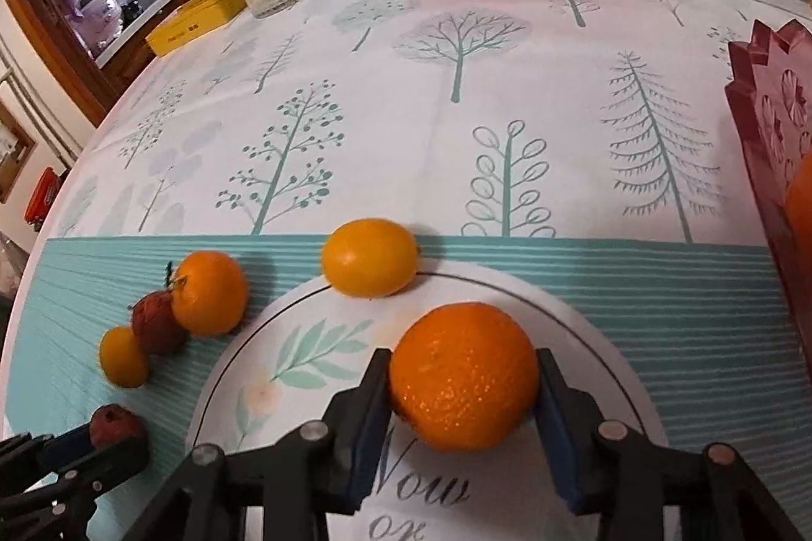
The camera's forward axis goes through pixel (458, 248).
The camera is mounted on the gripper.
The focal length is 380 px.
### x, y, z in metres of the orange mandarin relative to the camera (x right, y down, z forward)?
0.001, 0.030, 0.092

